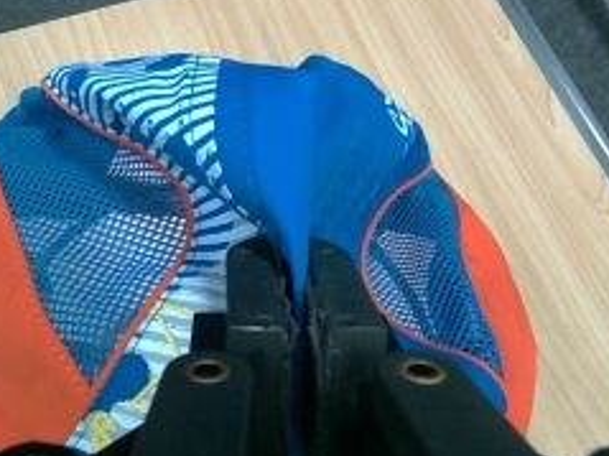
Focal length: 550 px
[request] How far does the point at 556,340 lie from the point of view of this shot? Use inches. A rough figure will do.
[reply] Approximately 16in.
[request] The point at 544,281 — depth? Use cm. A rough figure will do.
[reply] Approximately 43cm.
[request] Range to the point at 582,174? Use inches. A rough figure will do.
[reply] Approximately 19in.
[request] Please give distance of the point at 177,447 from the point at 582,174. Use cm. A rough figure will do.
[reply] Approximately 48cm.
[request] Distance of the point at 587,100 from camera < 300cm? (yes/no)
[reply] Yes.
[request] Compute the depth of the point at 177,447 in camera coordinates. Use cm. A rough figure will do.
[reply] Approximately 6cm.
